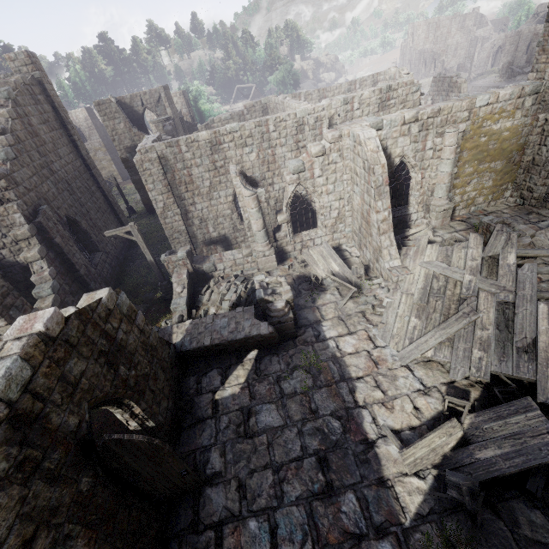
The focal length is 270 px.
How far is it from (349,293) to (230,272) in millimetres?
6970

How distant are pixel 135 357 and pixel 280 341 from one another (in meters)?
5.02

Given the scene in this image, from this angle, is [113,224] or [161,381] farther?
[113,224]

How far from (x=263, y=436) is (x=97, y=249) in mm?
16356

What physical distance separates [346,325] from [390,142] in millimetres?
9003

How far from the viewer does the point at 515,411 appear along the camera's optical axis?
711cm

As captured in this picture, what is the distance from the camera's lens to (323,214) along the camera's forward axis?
580 inches

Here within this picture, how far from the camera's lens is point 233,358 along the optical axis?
1102cm

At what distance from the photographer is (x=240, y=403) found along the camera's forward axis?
9.45 meters

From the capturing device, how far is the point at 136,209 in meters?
33.4

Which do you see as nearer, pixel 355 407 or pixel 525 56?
pixel 355 407

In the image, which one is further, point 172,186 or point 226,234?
point 226,234

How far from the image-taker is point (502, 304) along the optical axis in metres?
9.12

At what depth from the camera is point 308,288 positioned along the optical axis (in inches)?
531

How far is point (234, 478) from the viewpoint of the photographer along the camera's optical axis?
7727 millimetres

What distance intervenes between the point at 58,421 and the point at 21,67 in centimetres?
2209

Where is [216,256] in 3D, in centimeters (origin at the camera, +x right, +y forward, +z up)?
(-330, 1566, 100)

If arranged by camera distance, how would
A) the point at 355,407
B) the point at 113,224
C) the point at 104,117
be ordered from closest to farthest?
1. the point at 355,407
2. the point at 113,224
3. the point at 104,117

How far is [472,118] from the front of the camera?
1313cm

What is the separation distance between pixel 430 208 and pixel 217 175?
40.3 feet

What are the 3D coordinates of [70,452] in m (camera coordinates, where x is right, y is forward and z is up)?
(-3.68, 4.95, -3.21)

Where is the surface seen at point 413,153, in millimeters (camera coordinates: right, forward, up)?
(6884, 13641, 5989)

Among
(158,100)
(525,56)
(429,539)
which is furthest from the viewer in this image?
(525,56)
